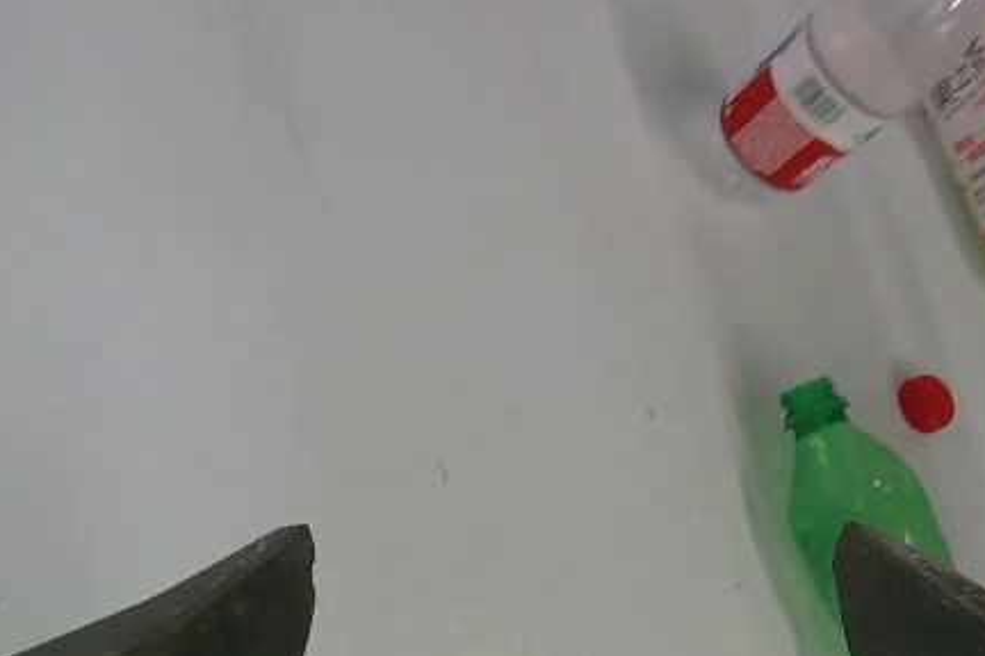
Q1. If the gripper moved a little to the right in this view, would it get closer to the small green bottle seen at x=853, y=477?
A1. yes

Q2. Which side of the small green bottle seen at x=853, y=477 do I nudge, right or left, so it ends up closer to the middle of the image?
A2. right

Q3. Should the camera swing left or right to bring the green cap seen at x=812, y=404 toward the centre of the view?
A3. right

Q4. Rotate this image 180 degrees: would the green cap seen at x=812, y=404 then appear lower than the wider bottle seen at x=899, y=23?
A4. no

